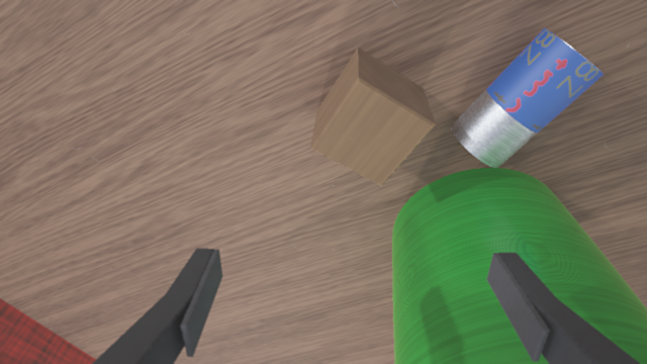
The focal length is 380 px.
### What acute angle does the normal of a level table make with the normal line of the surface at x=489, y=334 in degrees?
88

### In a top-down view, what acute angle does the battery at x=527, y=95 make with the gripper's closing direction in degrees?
59

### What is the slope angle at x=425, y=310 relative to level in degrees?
88

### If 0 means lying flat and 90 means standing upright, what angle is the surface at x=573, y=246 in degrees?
87

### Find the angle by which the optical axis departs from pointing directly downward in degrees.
37

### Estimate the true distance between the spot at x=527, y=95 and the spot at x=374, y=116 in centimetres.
7.0

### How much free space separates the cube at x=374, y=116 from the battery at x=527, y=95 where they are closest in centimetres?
2.1

